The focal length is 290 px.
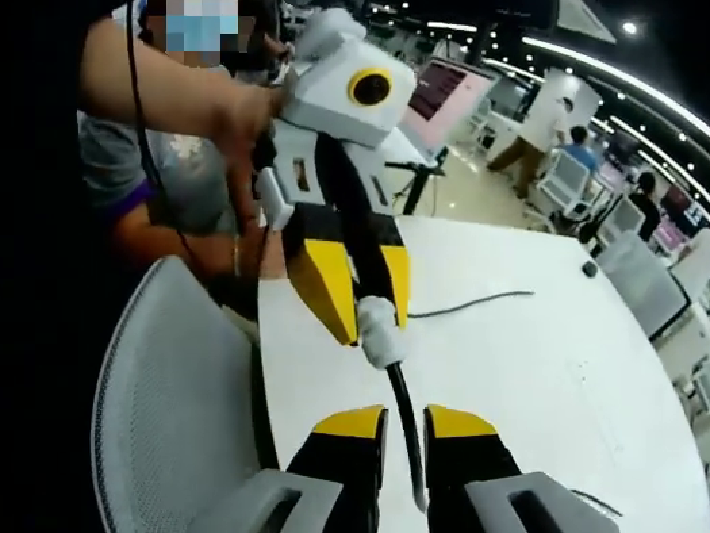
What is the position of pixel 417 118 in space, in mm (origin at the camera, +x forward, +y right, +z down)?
(627, 144, -368)

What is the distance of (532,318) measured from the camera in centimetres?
53.9

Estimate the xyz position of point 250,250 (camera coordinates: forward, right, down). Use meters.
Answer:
(0.432, -0.166, -0.024)

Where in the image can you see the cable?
(410, 447)

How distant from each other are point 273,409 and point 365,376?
0.440ft

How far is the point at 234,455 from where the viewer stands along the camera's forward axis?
25.5 centimetres

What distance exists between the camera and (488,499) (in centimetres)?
4.2

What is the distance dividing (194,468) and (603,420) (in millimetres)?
723

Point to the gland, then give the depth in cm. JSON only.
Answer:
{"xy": [377, 333], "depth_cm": 12.3}

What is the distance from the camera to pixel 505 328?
1.638 ft

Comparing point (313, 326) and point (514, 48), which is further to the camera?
point (514, 48)

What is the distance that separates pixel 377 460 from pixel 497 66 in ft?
20.562

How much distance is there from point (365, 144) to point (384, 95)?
0.141 ft

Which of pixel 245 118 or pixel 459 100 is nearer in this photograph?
pixel 245 118

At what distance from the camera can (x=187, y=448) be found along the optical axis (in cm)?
20.4

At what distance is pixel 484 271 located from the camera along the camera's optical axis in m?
0.612

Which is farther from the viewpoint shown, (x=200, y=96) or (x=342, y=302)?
(x=200, y=96)

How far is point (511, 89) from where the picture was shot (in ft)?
12.907

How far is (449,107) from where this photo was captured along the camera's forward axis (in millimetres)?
536
